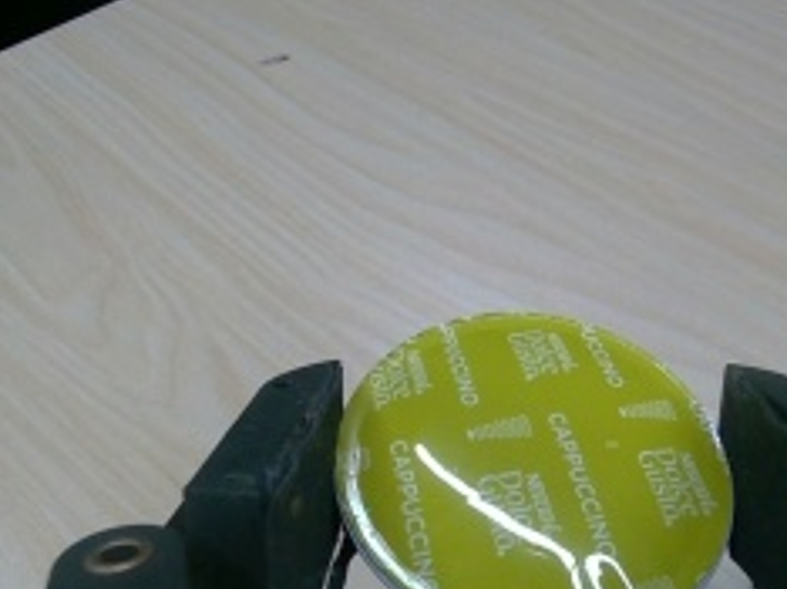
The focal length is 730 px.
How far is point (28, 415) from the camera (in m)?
0.24
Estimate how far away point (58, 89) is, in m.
0.34
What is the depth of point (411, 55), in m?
0.35
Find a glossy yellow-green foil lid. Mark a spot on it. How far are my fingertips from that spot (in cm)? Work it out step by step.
Where the fingertips would meet: at (527, 412), depth ≈ 11.2 cm
Glossy yellow-green foil lid: at (536, 493), depth ≈ 8.0 cm
Forward = object depth - fingertip depth = 8.0 - 11.2 = -3.2 cm
Right of the fingertips ≈ -0.2 cm
Down from the fingertips ≈ 0.7 cm
Straight-line distance = sqrt(forward^2 + right^2 + down^2) = sqrt((-3.2)^2 + (-0.2)^2 + 0.7^2) = 3.3 cm
